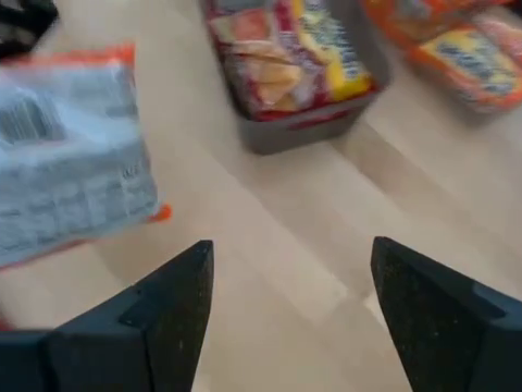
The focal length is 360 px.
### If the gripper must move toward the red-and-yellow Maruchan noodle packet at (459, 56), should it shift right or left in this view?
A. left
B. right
B

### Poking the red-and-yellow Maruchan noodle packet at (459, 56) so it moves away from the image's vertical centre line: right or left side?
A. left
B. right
A

